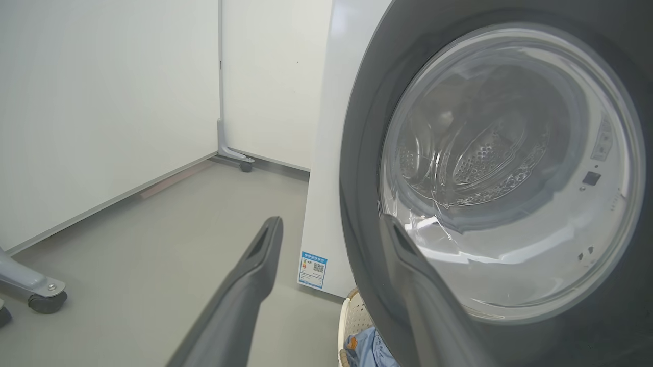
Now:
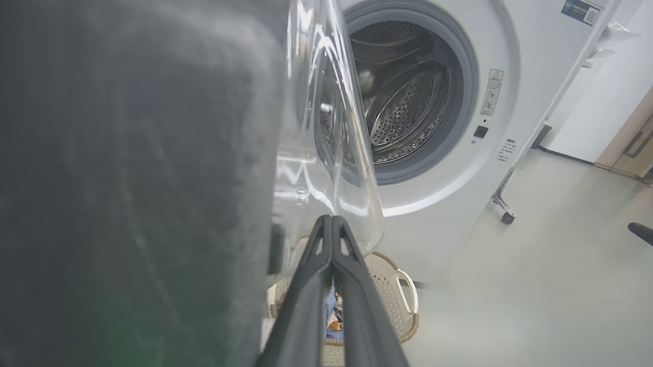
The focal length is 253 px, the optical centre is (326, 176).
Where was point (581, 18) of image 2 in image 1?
out of view
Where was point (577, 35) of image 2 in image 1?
out of view
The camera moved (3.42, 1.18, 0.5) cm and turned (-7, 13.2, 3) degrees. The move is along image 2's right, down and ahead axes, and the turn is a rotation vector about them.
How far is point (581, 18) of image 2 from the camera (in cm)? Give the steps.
In image 1: out of view, so can't triangulate
Estimated depth ≈ 32.3 cm
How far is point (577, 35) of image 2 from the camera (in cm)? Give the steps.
In image 1: out of view, so can't triangulate
Estimated depth ≈ 33.3 cm
